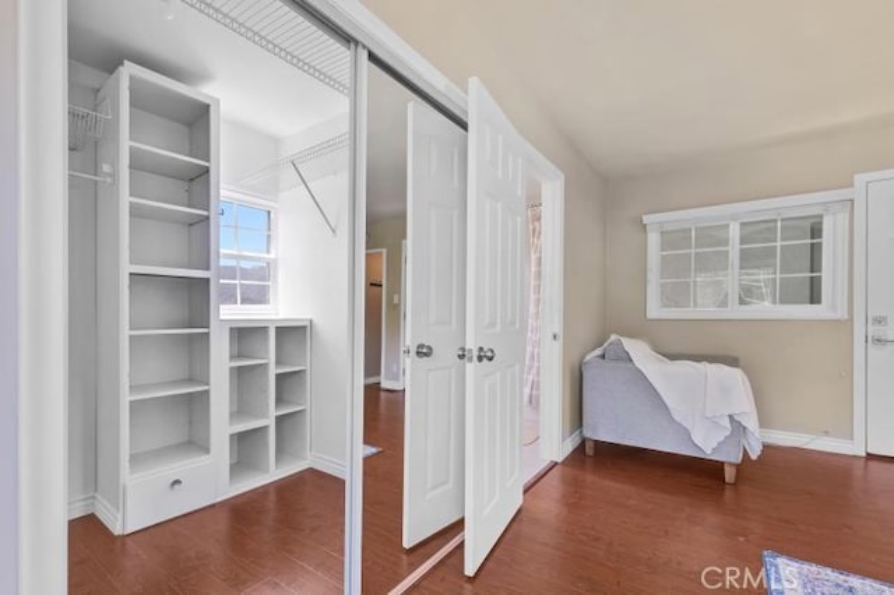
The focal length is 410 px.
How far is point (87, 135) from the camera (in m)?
0.987
